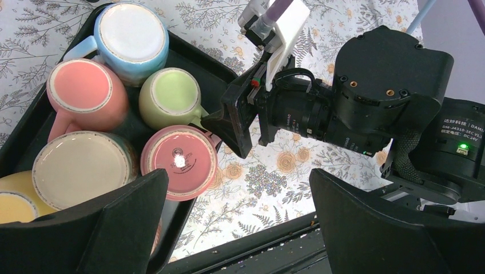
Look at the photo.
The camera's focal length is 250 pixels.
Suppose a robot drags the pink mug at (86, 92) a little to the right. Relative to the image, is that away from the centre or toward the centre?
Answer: Toward the centre.
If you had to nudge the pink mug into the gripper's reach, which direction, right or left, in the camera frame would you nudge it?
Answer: Right.
